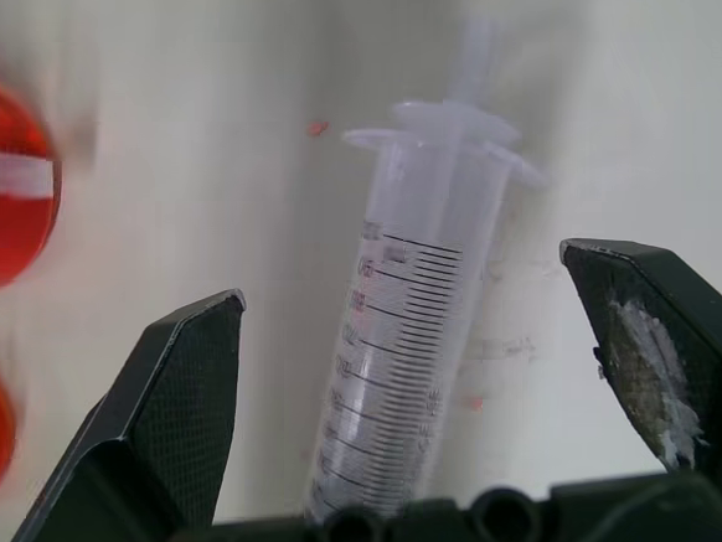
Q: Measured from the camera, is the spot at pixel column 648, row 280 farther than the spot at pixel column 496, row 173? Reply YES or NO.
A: NO
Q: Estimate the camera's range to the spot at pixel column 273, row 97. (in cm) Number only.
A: 17.8
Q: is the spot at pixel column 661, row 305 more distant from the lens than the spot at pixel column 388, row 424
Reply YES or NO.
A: NO
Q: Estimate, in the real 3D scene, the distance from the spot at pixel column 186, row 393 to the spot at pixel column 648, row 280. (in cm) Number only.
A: 7.0
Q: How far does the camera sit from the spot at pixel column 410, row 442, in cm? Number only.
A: 13.7
